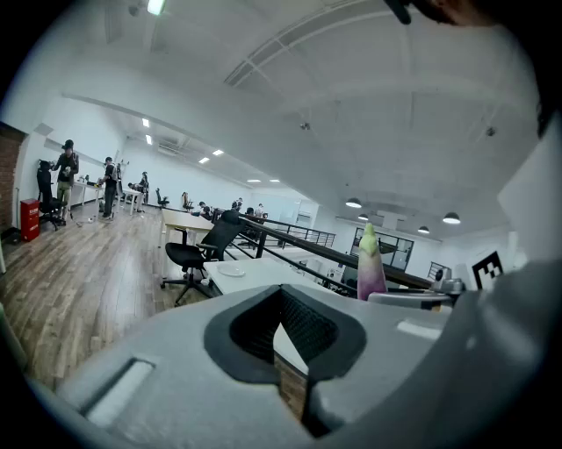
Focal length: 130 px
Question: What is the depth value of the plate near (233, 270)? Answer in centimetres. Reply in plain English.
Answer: It's 76 cm away.

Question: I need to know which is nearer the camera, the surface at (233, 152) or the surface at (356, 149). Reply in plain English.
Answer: The surface at (233, 152) is closer.

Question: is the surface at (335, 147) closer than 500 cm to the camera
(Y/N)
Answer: Y

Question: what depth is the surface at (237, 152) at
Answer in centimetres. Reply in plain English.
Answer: Close to 249 cm.

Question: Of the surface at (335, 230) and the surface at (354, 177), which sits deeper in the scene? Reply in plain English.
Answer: That would be the surface at (335, 230).

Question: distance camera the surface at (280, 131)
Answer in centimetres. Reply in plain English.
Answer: Maybe 291 cm.

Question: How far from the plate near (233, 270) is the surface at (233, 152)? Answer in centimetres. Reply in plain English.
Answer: Roughly 251 cm in a straight line.

